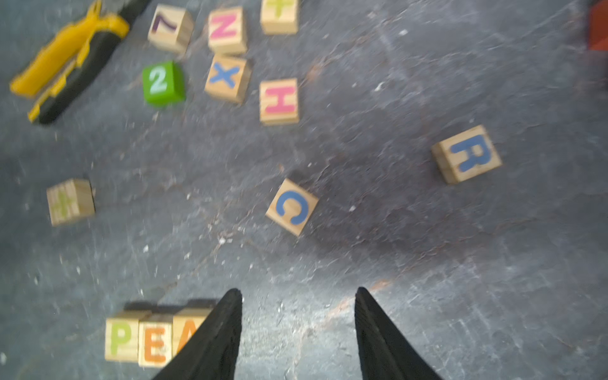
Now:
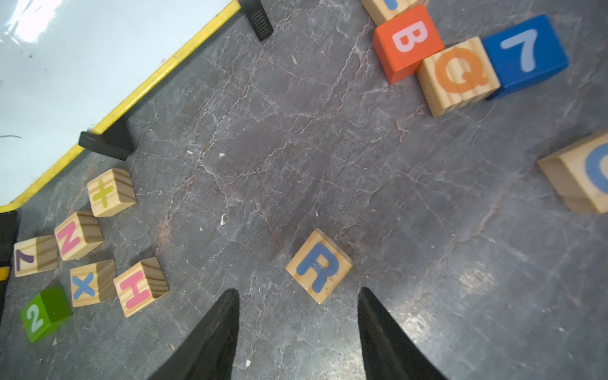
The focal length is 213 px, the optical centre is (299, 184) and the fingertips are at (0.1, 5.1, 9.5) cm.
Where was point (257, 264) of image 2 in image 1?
[396, 136]
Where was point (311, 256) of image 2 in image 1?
[468, 142]
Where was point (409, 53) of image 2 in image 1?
out of view
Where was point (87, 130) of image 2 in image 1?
out of view
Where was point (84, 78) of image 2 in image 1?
out of view
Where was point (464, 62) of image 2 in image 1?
out of view
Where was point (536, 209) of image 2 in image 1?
out of view
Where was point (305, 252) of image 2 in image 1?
[464, 137]
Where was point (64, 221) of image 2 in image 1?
[224, 10]
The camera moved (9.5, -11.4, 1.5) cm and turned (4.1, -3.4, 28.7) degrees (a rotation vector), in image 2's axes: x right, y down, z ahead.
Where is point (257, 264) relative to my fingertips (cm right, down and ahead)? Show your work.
In image 1: (396, 136)
Lens distortion: small
Corrected for the turn = (396, 136) rotated by (-4.1, 3.4, -28.7) degrees = (377, 107)
Parallax in y = 107 − 264 = -157 px
Pixels from centre = 107 − 184 = -77 px
Depth = (focal length × move down − pixels from centre × move ahead) / parallax = (213 × (-11.4) − (-77) × 1.5) / (-157) = (-2428.2 − (-115.5)) / (-157) = -2312.7 / (-157) = 14.7 cm
Right of the camera ≈ -2.9 cm
Down from the camera ≈ 5.2 cm
Offset = (right, down, depth) − fingertips = (-2.9, 5.2, 14.7) − (0.1, 5.1, 9.5) = (-3.0, 0.1, 5.2) cm
Between the fingers? no
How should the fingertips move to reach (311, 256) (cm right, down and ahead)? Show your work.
In image 1: (468, 142)
Lens distortion: small
Corrected for the turn = (468, 142) rotated by (-4.1, 3.4, -28.7) degrees = (446, 75)
Parallax in y = 75 − 256 = -181 px
Pixels from centre = 75 − 184 = -109 px
Depth = (focal length × move down − pixels from centre × move ahead) / parallax = (213 × (-11.4) − (-109) × 1.5) / (-181) = (-2428.2 − (-163.5)) / (-181) = -2264.7 / (-181) = 12.5 cm
Right of the camera ≈ 0.7 cm
Down from the camera ≈ 3.9 cm
Offset = (right, down, depth) − fingertips = (0.7, 3.9, 12.5) − (0.1, 5.1, 9.5) = (0.6, -1.2, 3.0) cm
Between the fingers? no
